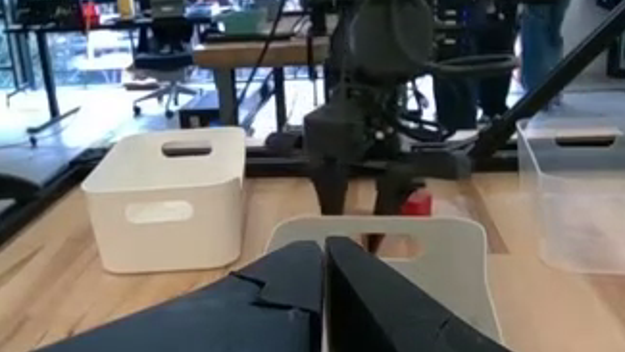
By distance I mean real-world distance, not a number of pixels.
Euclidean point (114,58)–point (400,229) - 425.5 centimeters
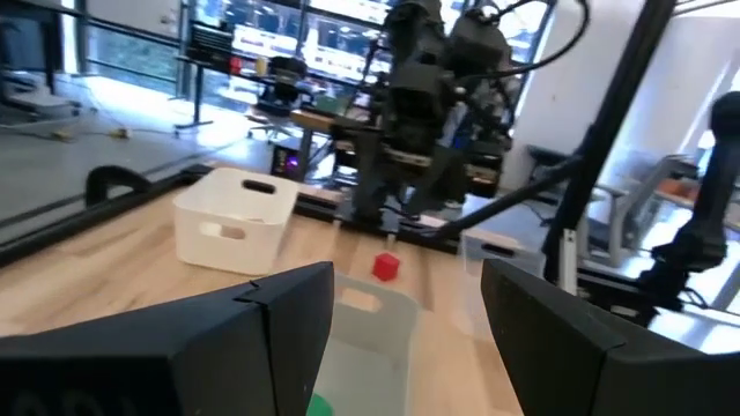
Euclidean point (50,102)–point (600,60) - 563.6 centimeters
